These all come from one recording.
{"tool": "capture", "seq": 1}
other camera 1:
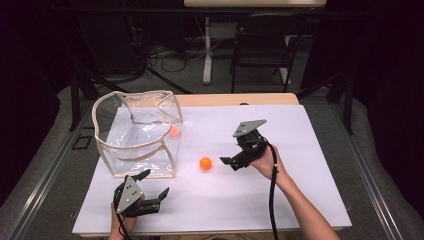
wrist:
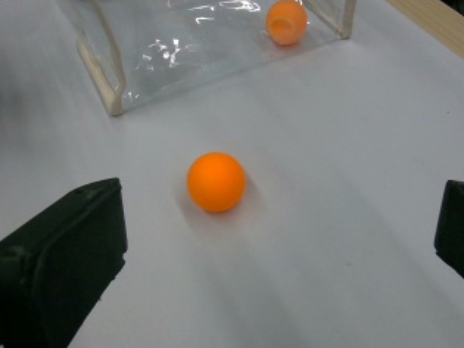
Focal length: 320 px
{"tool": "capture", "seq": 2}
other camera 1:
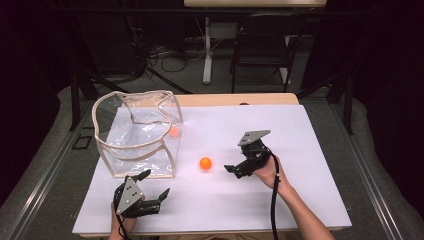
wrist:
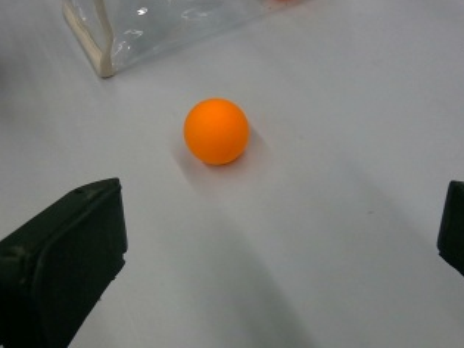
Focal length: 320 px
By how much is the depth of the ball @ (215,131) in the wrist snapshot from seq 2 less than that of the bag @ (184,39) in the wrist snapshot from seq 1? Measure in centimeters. 14.3 centimetres.
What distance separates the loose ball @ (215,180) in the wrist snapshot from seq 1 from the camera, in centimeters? Approx. 20.1 centimetres.
